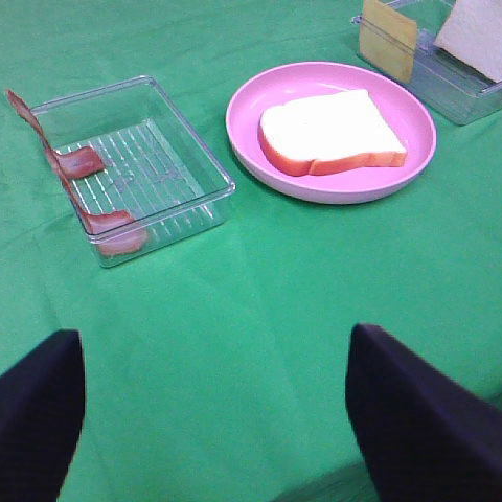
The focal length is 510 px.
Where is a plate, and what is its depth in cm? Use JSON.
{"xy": [286, 83], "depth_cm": 59.1}
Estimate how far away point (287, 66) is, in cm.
58.6
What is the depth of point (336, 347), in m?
0.396
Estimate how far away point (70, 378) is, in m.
0.109
